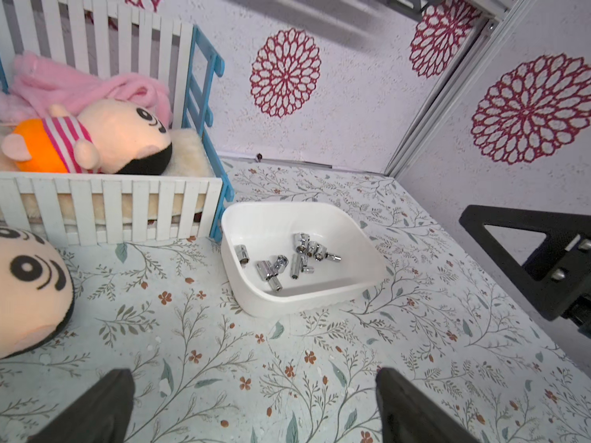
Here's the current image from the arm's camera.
Prompt: How far sideways must you move the gripper to be aligned with the plush doll near [114, 139]?
1) left: 169 mm 2) right: 169 mm
Response: 1

Prompt: Is moving up or moving down in the wrist cam view what aims the gripper at the plush doll near [114, 139]?
1) up 2) down
Response: 1

Prompt: Forward distance along the gripper's axis, fingertips to the plush doll near [114, 139]?
1) 736 mm 2) 435 mm 3) 1246 mm 4) 257 mm
Response: 4

